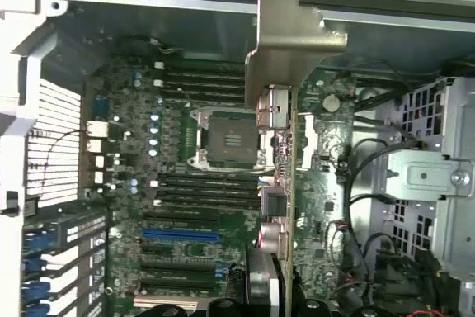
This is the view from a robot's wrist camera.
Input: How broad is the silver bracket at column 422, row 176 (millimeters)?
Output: About 48 millimeters across.
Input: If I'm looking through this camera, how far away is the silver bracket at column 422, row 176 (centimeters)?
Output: 31.3 centimeters, roughly.
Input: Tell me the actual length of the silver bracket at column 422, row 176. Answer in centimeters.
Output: It's 8.5 centimeters long.
